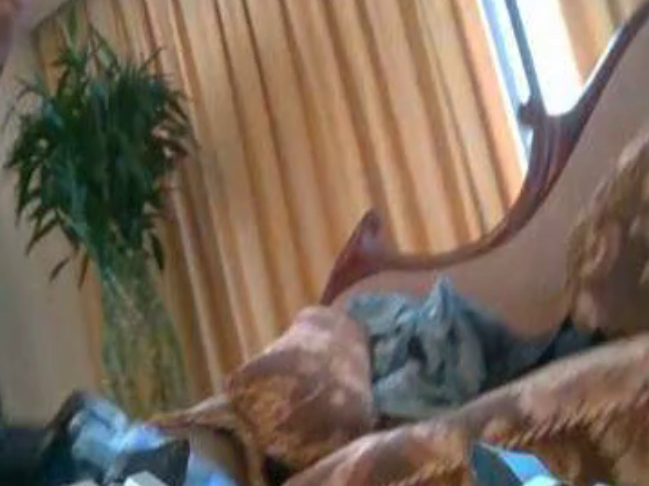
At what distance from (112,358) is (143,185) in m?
0.503

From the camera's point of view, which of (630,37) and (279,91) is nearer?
(630,37)

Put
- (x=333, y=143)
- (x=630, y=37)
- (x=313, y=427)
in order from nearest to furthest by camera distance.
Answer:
(x=313, y=427)
(x=630, y=37)
(x=333, y=143)

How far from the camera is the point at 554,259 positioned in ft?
5.797

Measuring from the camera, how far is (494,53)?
241.9 centimetres

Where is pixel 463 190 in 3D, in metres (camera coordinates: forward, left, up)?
(2.497, -0.578, 0.162)

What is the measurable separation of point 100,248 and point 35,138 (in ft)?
1.313

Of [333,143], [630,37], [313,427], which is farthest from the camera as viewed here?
[333,143]

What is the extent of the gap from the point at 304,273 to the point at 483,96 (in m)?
0.986

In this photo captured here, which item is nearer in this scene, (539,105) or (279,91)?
(539,105)

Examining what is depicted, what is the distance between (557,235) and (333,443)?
37.07 inches

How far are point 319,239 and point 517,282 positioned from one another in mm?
1137

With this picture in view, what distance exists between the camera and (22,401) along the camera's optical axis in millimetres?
2488

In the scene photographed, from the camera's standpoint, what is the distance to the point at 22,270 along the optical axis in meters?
2.656

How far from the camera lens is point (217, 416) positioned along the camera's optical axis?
1236 mm

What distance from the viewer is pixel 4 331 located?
249.2 cm

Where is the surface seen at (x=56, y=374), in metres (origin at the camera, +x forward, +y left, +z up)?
(2.701, 1.265, -0.468)

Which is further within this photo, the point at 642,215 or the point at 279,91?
the point at 279,91

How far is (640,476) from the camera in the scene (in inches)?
33.67

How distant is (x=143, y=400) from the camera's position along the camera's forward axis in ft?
6.970

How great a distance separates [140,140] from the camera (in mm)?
2244

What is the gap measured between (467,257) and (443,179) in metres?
0.673

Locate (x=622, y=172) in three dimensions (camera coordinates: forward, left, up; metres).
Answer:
(1.541, -0.759, 0.133)
